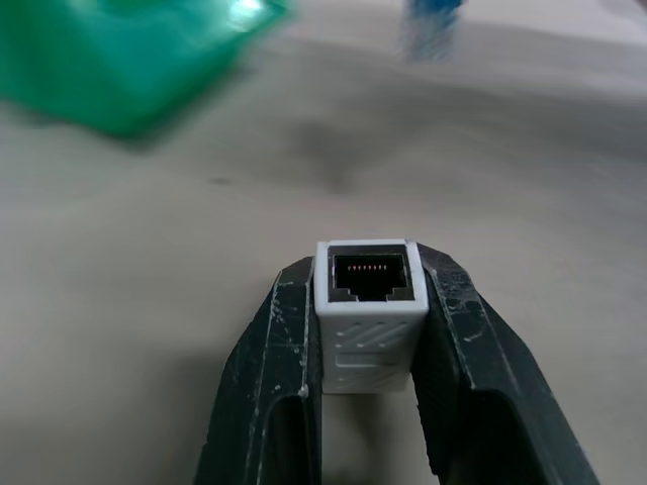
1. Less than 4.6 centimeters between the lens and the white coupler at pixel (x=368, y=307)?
No.
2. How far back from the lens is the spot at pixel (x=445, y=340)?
6.4 centimeters.
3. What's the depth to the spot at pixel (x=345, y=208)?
13.5 centimeters.
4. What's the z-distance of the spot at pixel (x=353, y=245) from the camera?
8.2 centimeters.
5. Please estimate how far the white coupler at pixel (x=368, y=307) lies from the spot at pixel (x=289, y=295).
1.4 centimeters.
